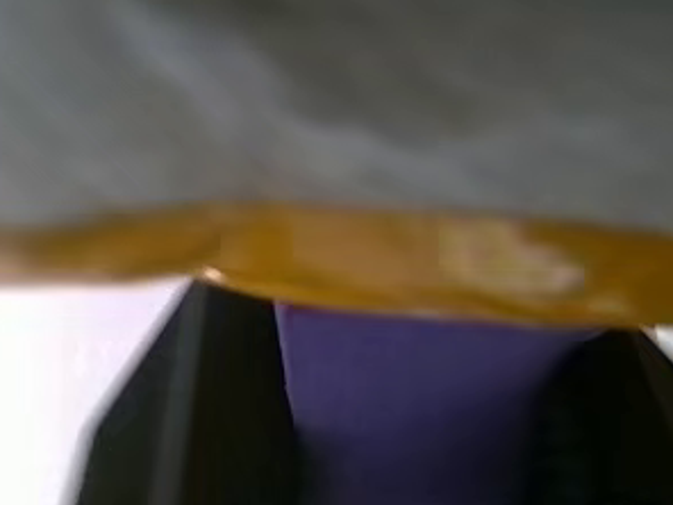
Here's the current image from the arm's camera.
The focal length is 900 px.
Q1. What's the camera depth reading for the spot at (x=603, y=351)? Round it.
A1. Approx. 0.07 m.

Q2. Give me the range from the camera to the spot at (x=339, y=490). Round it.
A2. Approx. 0.08 m.

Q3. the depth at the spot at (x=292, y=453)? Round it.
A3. Approx. 0.07 m.

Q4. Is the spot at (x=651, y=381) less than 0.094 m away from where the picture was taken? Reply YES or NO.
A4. YES.

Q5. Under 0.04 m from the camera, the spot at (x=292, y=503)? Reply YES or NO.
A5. NO.

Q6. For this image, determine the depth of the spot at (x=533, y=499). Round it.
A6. Approx. 0.08 m.

